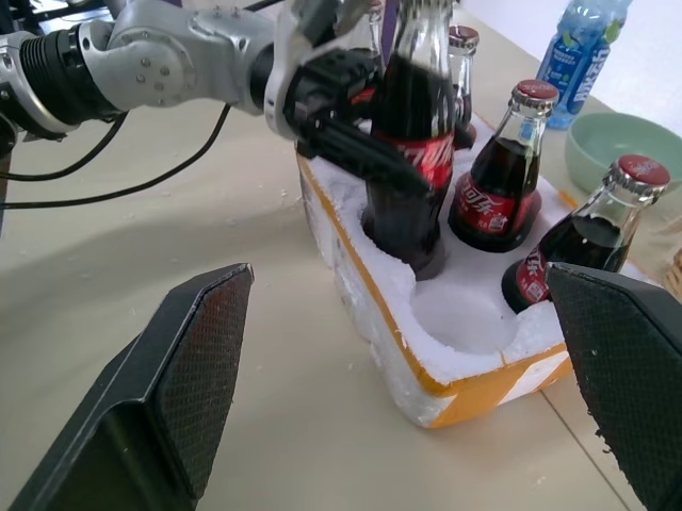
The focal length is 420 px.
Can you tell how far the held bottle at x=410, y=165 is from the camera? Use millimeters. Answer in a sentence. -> The held bottle at x=410, y=165 is at a depth of 239 millimetres.
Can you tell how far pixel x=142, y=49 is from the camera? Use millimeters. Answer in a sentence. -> Pixel x=142, y=49 is at a depth of 248 millimetres.
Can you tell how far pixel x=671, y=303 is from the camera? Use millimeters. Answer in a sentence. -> Pixel x=671, y=303 is at a depth of 71 millimetres.
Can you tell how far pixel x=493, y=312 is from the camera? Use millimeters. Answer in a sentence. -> Pixel x=493, y=312 is at a depth of 293 millimetres.
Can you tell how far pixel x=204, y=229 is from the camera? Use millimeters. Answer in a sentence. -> Pixel x=204, y=229 is at a depth of 418 millimetres.
